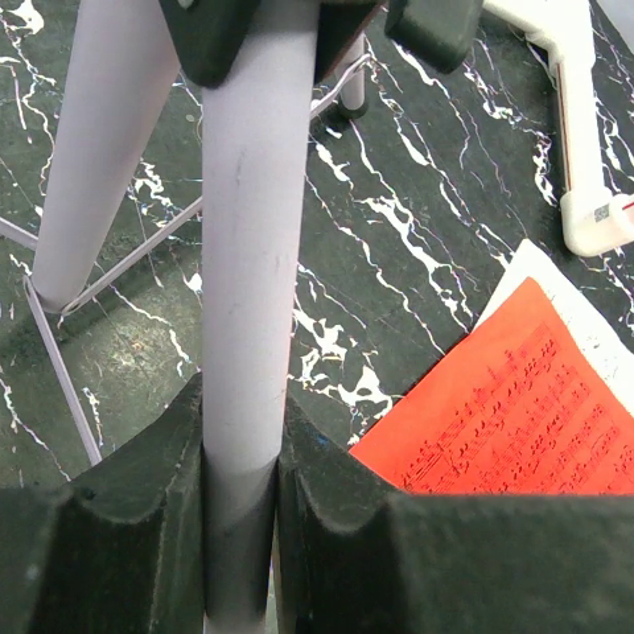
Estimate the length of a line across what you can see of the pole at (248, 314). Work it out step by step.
Physical size ≈ 1.2 cm
Edges: (203, 311), (290, 318)
Size in the image = √((290 - 203)² + (318 - 311)²) = 87 px
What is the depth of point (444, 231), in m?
0.380
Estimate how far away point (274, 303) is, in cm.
7.7
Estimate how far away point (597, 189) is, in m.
0.415
